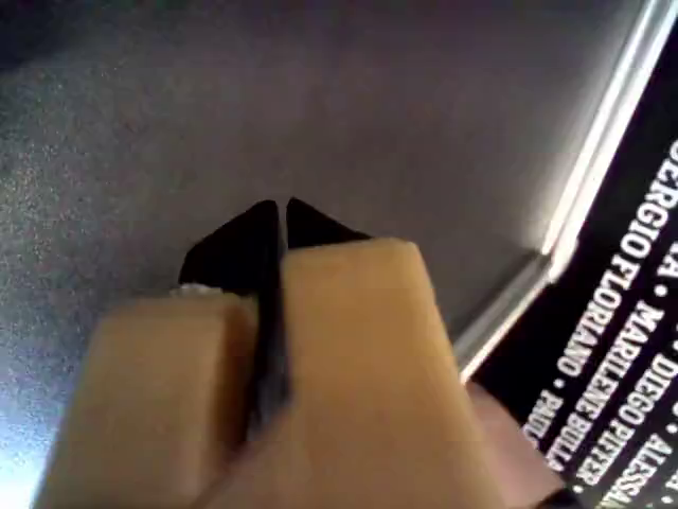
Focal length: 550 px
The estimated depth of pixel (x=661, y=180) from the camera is 0.538 metres.
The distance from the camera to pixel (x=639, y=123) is 0.528 metres.
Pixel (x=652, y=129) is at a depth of 0.524 metres.
